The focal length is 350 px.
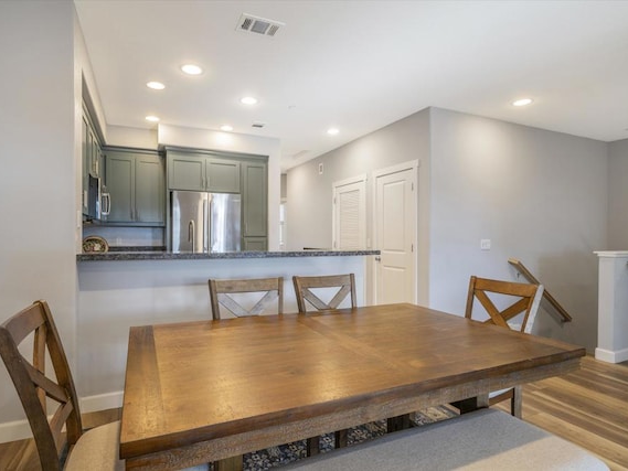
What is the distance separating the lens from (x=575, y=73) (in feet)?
10.1

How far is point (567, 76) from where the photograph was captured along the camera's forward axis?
10.3ft

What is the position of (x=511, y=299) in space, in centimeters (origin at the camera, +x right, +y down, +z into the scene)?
(232, 76, 424)

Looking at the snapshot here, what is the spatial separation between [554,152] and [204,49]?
4478 millimetres

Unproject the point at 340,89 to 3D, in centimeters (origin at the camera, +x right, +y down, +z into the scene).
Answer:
(25, -140, 340)

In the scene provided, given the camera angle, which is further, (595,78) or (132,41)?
(595,78)

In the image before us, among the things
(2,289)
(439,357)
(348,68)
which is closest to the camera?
(439,357)

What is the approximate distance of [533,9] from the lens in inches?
86.7

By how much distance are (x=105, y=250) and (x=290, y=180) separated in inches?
172

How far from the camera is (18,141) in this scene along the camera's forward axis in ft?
6.72

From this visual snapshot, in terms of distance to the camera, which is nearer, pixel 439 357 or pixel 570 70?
pixel 439 357

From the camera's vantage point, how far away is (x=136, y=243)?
4799 millimetres

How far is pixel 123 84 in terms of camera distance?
3.24m

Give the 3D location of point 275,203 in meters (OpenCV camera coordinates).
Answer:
(-0.56, -0.46, 5.09)

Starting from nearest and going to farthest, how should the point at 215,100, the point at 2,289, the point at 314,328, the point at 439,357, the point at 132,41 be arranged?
the point at 439,357 < the point at 314,328 < the point at 2,289 < the point at 132,41 < the point at 215,100

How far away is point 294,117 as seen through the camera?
4.19 m

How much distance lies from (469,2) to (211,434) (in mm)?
2551

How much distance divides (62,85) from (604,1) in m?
3.29

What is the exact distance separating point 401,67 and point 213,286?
233 centimetres

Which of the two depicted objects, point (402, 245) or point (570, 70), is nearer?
point (570, 70)

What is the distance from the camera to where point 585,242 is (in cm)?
499

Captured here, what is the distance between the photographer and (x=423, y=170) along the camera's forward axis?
3.91 meters

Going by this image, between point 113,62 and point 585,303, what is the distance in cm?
628
